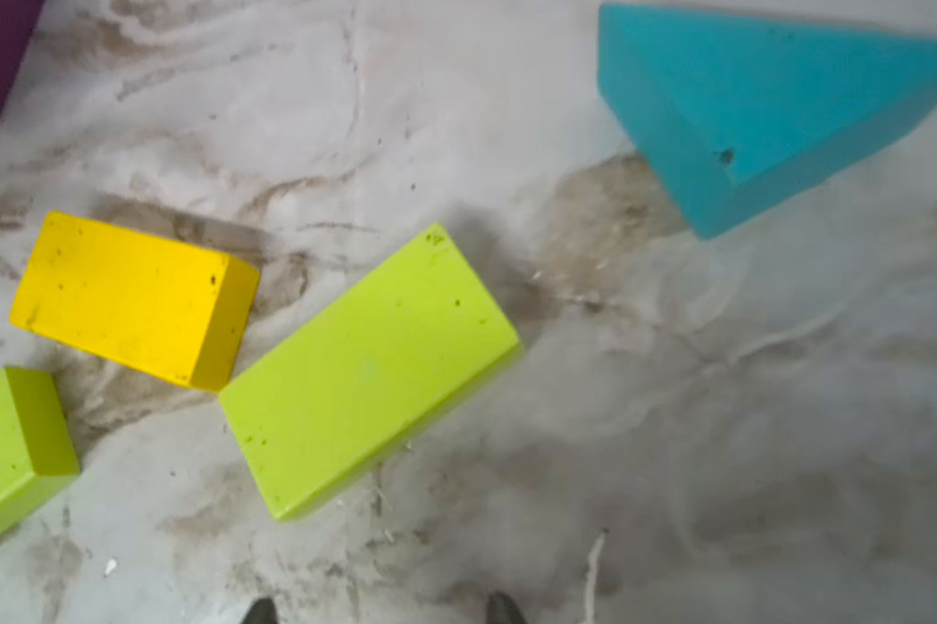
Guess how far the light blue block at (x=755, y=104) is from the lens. It's 98 millimeters away.
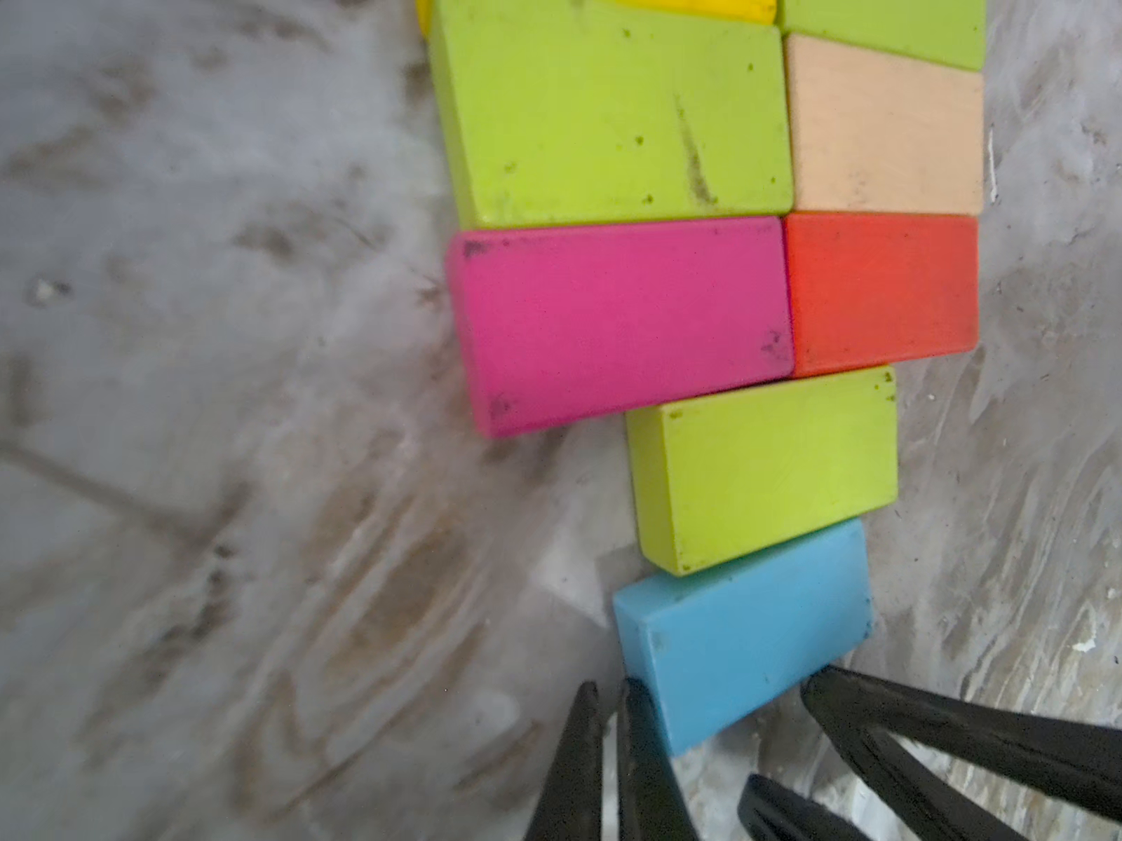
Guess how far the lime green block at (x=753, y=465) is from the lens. It's 90 millimeters away.
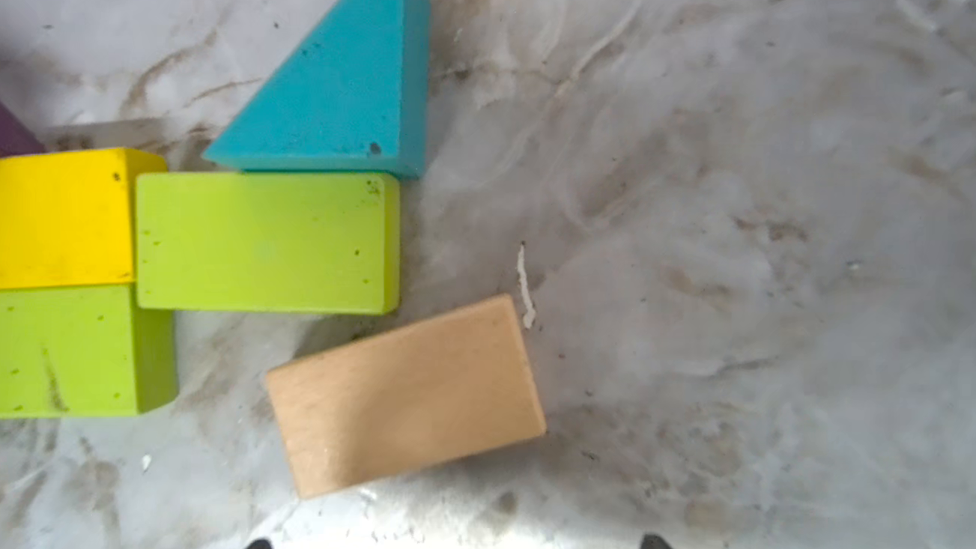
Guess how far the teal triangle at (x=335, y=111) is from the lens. It's 97 millimeters away.
